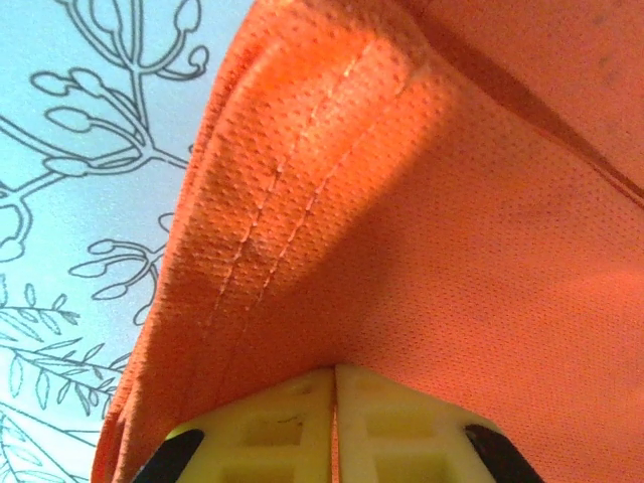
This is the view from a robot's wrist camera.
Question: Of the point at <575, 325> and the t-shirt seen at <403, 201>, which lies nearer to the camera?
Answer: The t-shirt seen at <403, 201>.

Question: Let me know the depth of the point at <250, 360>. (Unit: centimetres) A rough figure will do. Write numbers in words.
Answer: Eight centimetres.

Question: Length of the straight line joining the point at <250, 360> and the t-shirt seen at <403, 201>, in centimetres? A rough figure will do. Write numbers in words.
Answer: Four centimetres.

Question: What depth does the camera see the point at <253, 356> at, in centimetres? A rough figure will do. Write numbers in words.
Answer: Eight centimetres.

